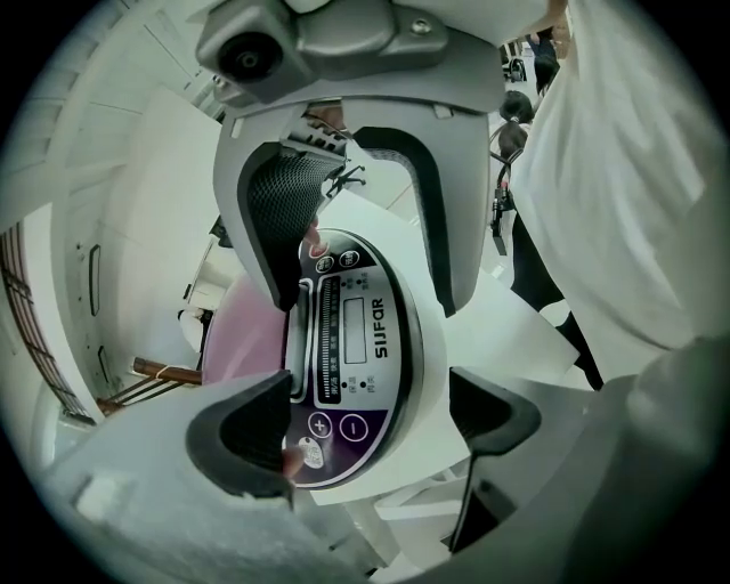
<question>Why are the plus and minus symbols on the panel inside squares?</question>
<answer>They aren't in squares; the plus and minus symbols are inside circles.</answer>
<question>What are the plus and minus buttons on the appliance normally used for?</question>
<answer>Raising and lowering a setting</answer>
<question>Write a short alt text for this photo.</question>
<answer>A fisheye view past gripper jaws of an appliance's oval control panel on a white surface.</answer>
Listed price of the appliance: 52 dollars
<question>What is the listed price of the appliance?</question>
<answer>The appliance is listed at 52 dollars.</answer>
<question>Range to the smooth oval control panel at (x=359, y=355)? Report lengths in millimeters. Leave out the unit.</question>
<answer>93</answer>
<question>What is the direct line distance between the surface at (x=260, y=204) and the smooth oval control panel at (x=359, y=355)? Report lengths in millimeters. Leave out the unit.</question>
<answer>109</answer>
